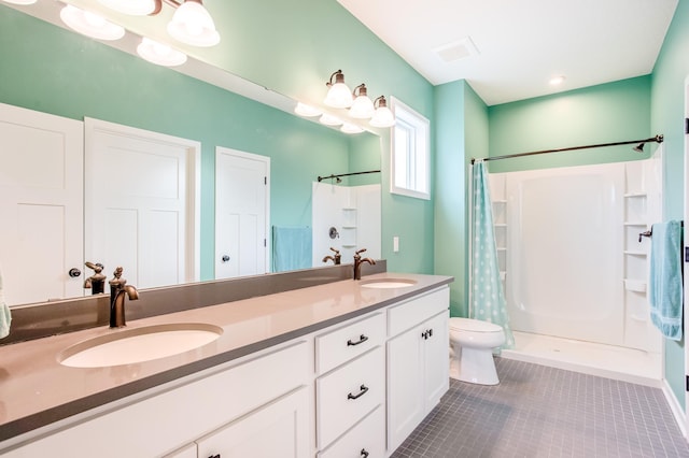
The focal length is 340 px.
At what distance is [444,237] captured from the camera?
318 centimetres

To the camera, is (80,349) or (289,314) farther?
(289,314)

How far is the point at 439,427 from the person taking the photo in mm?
1970

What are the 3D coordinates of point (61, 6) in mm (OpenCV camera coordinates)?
(-856, -674, 1040)

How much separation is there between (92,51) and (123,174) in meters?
0.40

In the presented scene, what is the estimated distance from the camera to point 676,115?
2.13 m

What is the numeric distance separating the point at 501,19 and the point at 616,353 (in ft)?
9.44

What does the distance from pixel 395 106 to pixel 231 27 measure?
4.76 ft

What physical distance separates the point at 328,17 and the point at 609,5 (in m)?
1.73

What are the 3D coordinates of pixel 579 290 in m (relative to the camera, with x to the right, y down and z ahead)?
(2.27, 0.60, 3.31)

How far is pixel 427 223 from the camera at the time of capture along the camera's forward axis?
3.12 meters

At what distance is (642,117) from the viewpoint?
310 centimetres

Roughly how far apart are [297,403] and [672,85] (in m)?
2.95

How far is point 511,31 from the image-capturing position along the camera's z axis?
7.82 feet

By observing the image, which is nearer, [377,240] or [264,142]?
[264,142]

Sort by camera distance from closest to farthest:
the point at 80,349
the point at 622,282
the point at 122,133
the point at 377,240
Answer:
the point at 80,349, the point at 122,133, the point at 377,240, the point at 622,282

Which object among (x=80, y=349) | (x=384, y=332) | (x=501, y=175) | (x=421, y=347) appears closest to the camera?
(x=80, y=349)

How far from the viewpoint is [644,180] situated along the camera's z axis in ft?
9.87

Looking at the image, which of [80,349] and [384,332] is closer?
[80,349]

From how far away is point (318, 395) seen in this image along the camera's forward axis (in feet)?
3.82

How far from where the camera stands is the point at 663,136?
97.1 inches

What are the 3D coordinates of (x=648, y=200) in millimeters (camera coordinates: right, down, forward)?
(2585, -243, 2918)

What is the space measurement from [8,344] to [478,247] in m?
3.10
